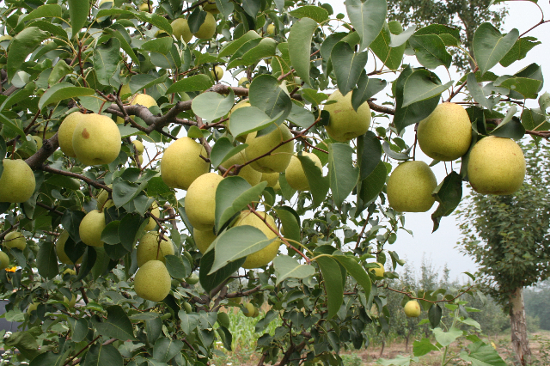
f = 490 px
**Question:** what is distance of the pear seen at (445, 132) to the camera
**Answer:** 71.7 centimeters

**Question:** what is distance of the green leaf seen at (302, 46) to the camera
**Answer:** 64.6 centimeters

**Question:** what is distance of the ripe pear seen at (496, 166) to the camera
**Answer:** 69.0 centimeters

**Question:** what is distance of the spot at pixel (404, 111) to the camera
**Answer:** 68.8 centimeters

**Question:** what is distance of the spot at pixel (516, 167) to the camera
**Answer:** 70.9 centimeters

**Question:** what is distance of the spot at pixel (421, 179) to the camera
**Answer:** 76.4 centimeters

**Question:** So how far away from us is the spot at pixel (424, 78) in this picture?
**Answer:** 66.9 centimeters

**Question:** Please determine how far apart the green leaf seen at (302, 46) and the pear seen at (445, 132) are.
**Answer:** 24.7 centimeters

